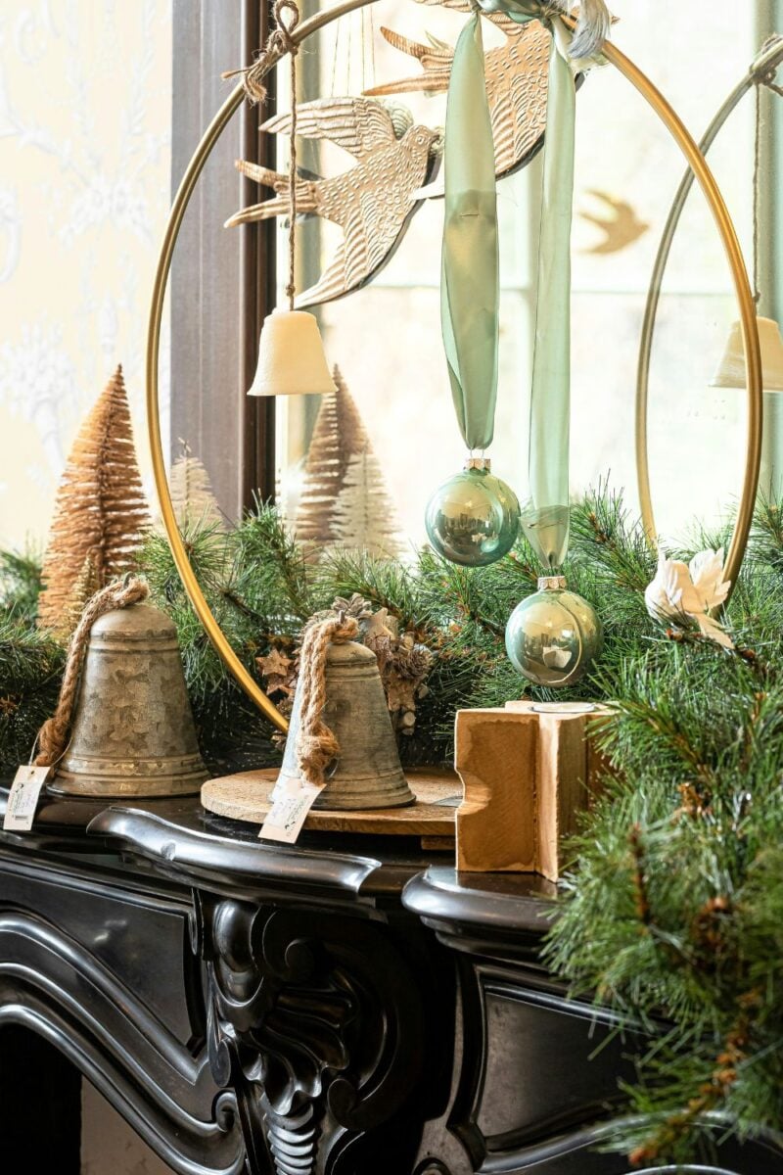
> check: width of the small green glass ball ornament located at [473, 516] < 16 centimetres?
Yes.
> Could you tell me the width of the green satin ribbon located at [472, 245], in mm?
~37 millimetres.
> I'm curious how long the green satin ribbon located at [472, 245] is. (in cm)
~29.6 centimetres.
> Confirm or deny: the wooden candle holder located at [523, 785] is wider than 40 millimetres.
Yes.
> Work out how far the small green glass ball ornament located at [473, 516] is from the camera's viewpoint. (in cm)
~140.8 centimetres.
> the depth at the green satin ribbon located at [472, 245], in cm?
~143.9 centimetres.
